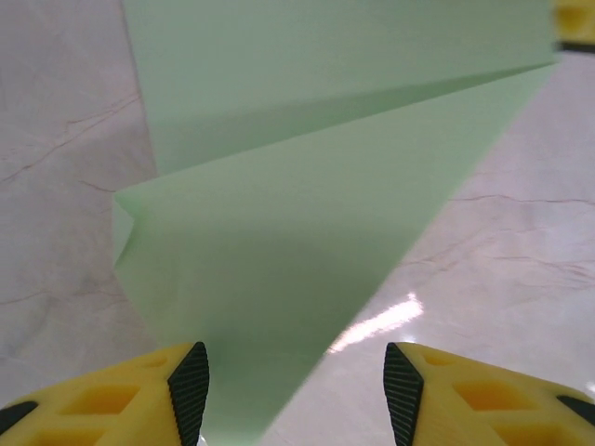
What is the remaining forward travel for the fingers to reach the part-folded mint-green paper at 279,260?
0.030 m
